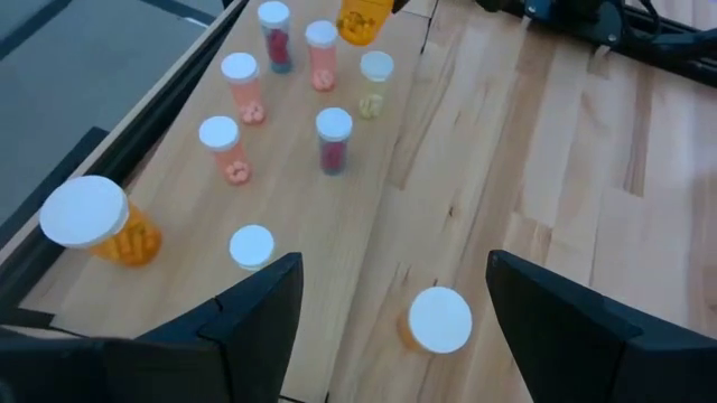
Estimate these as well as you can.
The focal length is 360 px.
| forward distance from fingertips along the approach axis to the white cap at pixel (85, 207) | 10.5 centimeters |
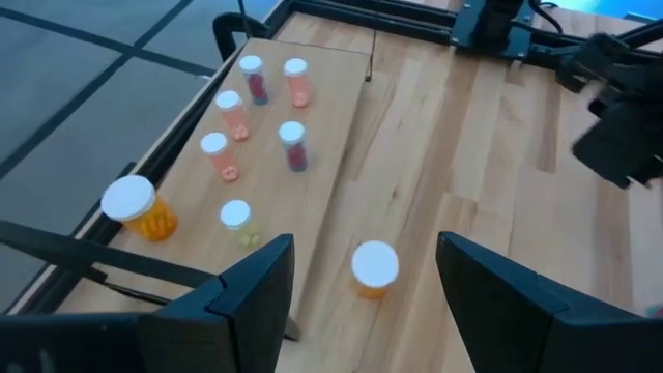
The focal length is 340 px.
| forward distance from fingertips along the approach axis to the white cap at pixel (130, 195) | 19.0 centimeters |
